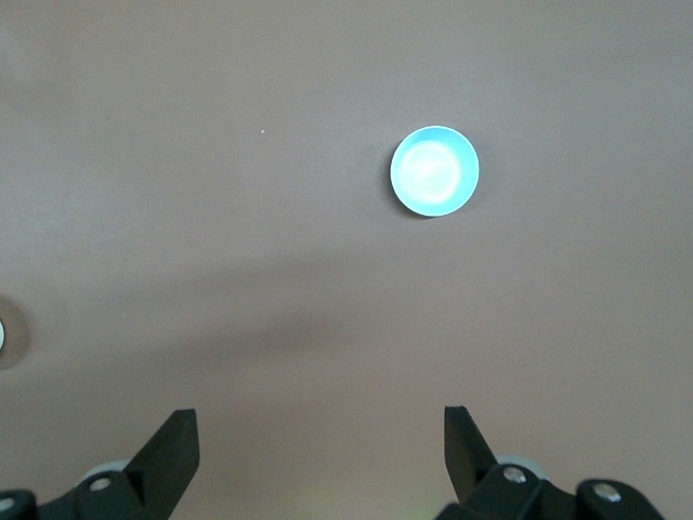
1. What's the camera depth reading for the spot at (512, 285)?
0.628 m.
2. Tell me the distance from the viewpoint to the spot at (188, 452).
0.142 m.
3. Tell me the distance from the viewpoint to the spot at (190, 95).
0.585 m.
4. The spot at (190, 95) from the spot at (147, 186), distance?
0.143 m.
5. Report the point-to-point distance between the spot at (551, 355) and the spot at (209, 414).
0.540 m.
6. From where this photo was taken, how far away is the spot at (209, 414)?
0.654 m.
7. How far away from the viewer does the spot at (147, 186) sit?
0.603 m.
